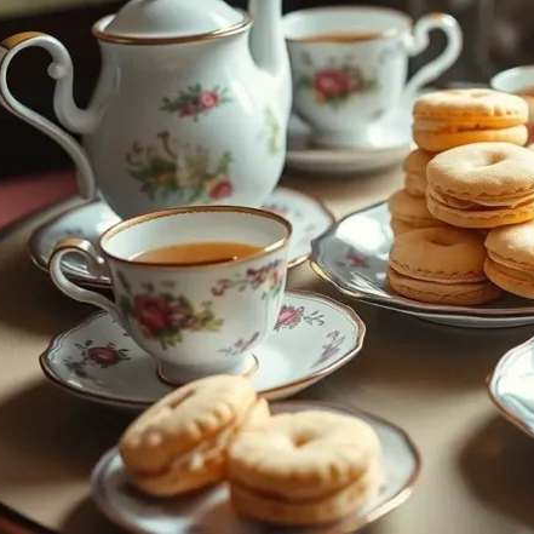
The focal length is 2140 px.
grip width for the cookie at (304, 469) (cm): 6
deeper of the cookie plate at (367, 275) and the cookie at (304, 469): cookie plate
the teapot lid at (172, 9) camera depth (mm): 1071
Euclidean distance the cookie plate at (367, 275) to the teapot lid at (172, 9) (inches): 7
